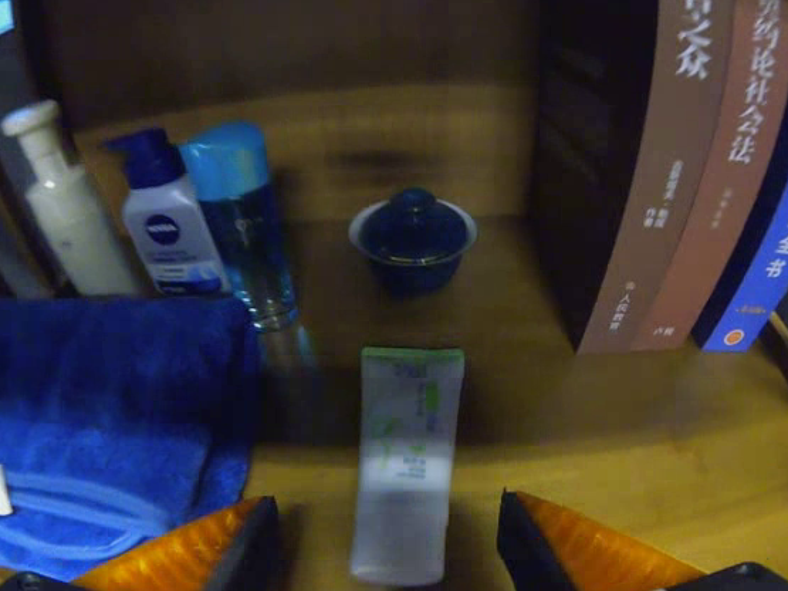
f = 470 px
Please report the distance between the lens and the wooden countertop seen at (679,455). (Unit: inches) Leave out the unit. 7.6
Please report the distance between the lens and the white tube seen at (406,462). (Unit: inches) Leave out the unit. 8.0
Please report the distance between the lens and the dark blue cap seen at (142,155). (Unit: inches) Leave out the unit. 8.6
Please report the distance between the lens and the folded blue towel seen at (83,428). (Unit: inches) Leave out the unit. 6.1
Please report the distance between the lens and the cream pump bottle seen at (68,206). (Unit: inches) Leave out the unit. 8.5
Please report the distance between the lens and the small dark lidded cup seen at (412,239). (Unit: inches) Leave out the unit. 10.2
